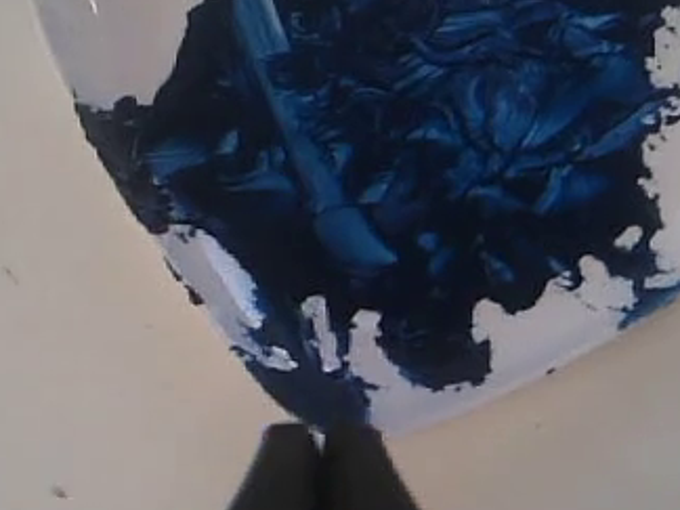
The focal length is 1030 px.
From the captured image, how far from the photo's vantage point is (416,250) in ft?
1.128

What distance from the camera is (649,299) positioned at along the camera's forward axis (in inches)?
12.86

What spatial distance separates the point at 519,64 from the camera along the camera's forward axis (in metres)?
0.376

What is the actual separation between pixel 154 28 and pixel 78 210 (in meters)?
0.077

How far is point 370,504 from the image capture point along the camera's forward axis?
9.6 centimetres

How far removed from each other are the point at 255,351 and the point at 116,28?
5.52 inches

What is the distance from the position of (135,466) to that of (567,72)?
20.3 cm

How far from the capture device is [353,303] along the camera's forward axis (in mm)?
335

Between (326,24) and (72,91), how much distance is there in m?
0.098

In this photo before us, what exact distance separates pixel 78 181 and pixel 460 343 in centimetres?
14.5

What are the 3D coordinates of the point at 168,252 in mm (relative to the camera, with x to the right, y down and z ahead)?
(-55, -1, 330)

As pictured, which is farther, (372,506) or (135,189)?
(135,189)

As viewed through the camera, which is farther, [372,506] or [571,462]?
[571,462]

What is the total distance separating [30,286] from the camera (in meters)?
0.343

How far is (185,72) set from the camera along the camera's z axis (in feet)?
1.231

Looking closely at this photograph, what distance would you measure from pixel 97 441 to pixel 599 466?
0.153m

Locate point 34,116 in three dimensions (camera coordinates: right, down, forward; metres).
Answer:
(-0.112, -0.051, 0.373)

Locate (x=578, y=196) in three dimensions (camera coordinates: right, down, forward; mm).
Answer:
(80, -20, 352)

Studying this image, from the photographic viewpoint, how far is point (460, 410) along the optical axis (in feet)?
1.017

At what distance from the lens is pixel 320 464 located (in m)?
0.104
